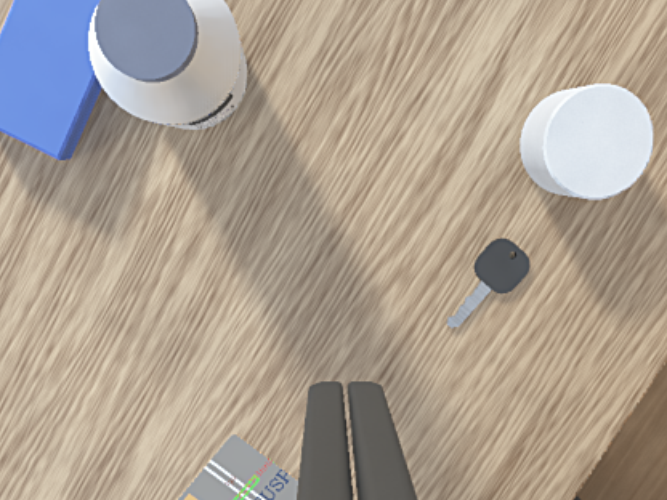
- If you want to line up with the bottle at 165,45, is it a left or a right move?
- Left.
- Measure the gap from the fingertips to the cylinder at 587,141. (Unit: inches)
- 10.6 inches.
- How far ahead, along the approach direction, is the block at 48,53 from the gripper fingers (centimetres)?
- 25.6 centimetres.
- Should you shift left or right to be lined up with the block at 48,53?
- Left.
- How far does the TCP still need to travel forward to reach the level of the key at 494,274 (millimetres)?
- 248 millimetres.
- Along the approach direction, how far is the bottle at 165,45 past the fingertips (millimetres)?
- 124 millimetres.
